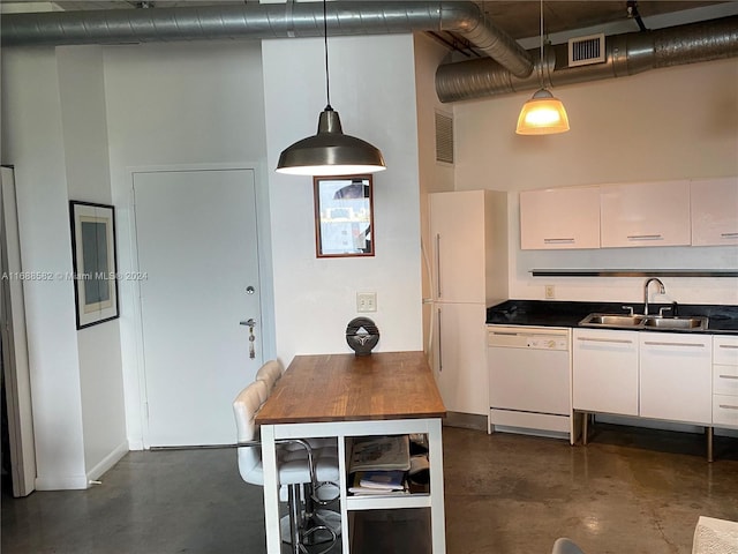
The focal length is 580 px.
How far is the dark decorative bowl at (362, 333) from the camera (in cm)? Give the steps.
Edges: (362, 316), (362, 355)
Real span ≈ 23.1 cm
Apparent span = 355 - 316 = 39 px
Distance from the camera = focal length * real span / apparent span = 580 * 23.1 / 39 = 343.5 cm
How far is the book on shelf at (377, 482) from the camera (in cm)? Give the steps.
Edges: (349, 483), (406, 482)
Real span ≈ 24.4 cm
Apparent span = sqrt((406 - 349)^2 + (483 - 482)^2) = 57 px
Distance from the camera = focal length * real span / apparent span = 580 * 24.4 / 57 = 248.3 cm
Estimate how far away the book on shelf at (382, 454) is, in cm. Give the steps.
Edges: (349, 455), (410, 453)
Real span ≈ 28.3 cm
Apparent span = sqrt((410 - 349)^2 + (455 - 453)^2) = 61 px
Distance from the camera = focal length * real span / apparent span = 580 * 28.3 / 61 = 269.1 cm
